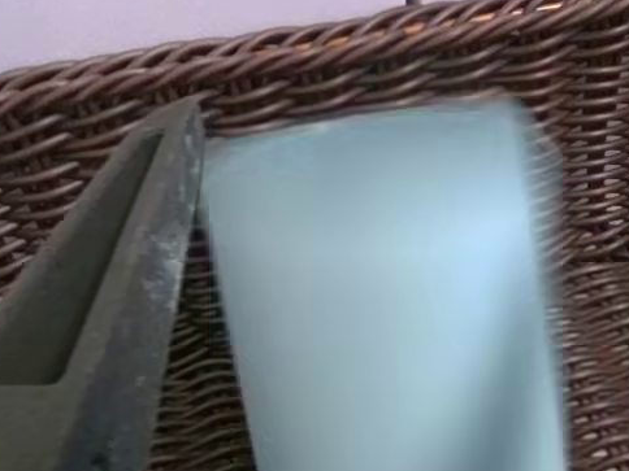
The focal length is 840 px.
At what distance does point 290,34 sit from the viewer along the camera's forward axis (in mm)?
225

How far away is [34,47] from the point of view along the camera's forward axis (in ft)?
0.739

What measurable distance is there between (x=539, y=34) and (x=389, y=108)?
0.159ft

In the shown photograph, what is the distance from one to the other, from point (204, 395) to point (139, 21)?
113 millimetres

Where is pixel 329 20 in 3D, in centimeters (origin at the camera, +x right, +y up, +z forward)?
(0.4, 6.1, 23.4)

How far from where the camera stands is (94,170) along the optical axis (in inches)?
9.15

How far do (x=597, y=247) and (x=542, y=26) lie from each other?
3.65 inches

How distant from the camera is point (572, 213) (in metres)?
0.275

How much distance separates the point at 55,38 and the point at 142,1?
25 mm

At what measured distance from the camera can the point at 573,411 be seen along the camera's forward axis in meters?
0.249

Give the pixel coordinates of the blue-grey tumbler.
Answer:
[398, 356]

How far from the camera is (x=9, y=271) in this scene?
0.248 meters

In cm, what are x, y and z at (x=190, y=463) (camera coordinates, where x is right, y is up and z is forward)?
(-3.4, -6.4, 25.0)

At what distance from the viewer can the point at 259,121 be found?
9.08 inches

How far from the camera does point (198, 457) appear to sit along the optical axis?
251 millimetres
